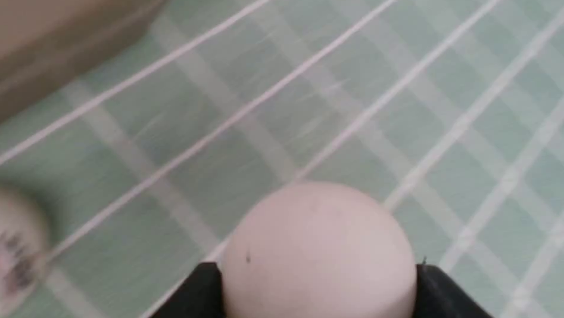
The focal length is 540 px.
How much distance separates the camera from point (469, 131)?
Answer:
That's 26.4 centimeters.
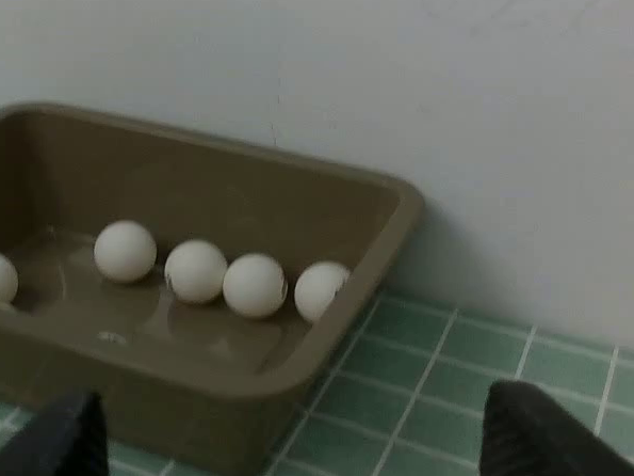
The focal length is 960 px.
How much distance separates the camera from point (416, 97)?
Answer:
That's 46.5 centimeters.
